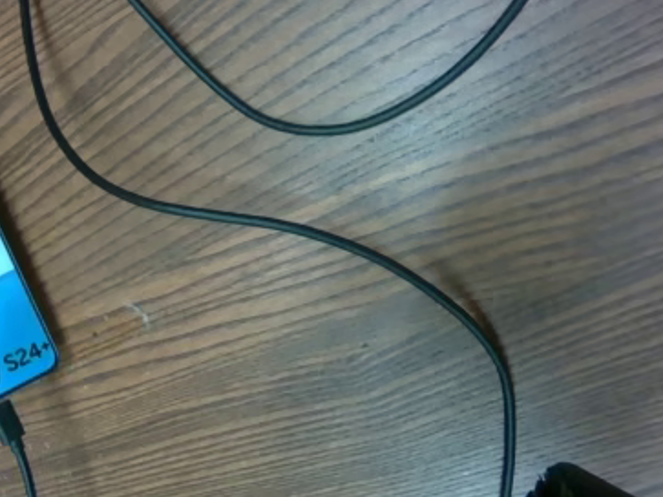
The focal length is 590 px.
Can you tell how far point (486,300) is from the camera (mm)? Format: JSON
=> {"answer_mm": 265}
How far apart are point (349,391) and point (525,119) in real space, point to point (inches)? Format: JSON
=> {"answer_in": 5.6}
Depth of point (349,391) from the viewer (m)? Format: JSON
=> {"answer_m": 0.282}
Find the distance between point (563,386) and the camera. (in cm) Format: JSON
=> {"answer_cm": 26.4}
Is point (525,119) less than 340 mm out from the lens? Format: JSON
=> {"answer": true}
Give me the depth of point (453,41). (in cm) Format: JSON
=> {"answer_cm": 25.4}
